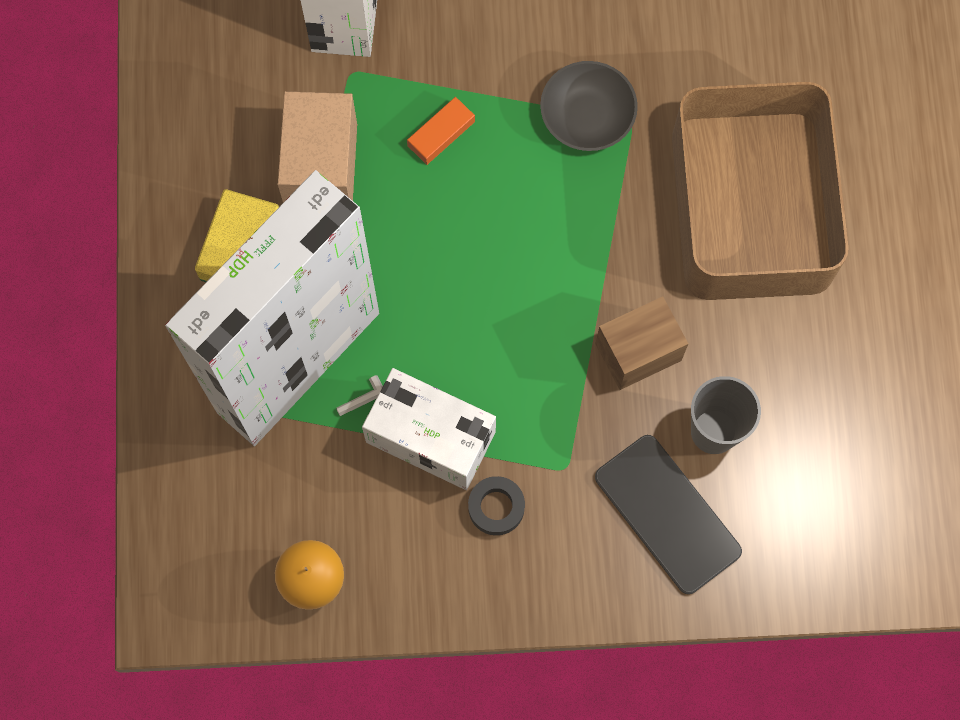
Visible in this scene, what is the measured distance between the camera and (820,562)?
70.63 inches

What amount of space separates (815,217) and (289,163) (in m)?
0.550

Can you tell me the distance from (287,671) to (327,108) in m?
0.862

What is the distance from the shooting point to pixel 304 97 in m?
1.837

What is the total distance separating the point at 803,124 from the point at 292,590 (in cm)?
72.8

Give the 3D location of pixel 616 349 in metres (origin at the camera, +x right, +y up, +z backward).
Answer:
(0.135, 0.010, -1.785)

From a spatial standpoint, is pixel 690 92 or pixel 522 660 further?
pixel 522 660

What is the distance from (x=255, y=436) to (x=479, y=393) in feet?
0.758

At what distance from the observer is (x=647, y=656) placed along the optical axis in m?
2.377

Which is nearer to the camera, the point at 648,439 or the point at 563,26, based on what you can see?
the point at 648,439

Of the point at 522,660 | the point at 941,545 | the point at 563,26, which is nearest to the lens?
the point at 941,545

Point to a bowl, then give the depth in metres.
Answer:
(589, 105), 1.919 metres

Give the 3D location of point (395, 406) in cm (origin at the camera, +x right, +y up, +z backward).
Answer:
(-8.3, -4.5, -176.3)

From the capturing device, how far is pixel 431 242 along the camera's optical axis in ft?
6.175

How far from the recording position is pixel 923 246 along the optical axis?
188.2 centimetres

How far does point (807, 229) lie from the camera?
1884 mm

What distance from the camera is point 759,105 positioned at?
1.891 metres

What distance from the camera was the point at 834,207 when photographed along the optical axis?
1.840 m
